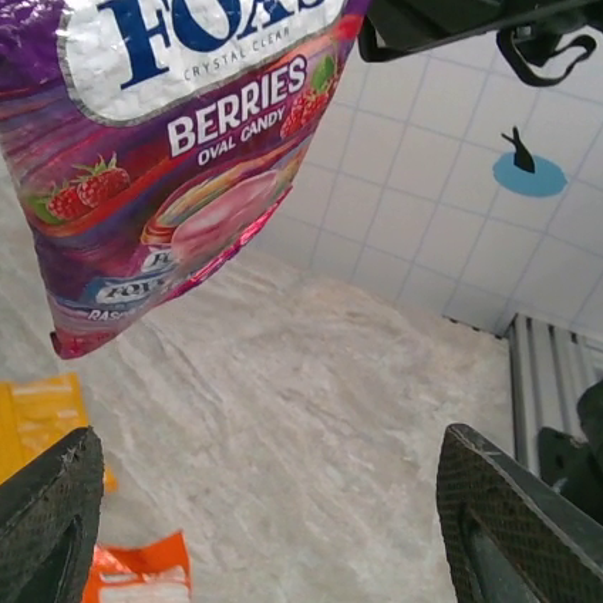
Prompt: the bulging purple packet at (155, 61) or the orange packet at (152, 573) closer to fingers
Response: The bulging purple packet.

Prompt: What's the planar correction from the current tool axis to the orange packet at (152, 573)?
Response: 2.7 inches left, 9.9 inches down.

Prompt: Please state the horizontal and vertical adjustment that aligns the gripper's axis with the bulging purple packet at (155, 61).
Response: 1.1 inches left, 2.2 inches up.

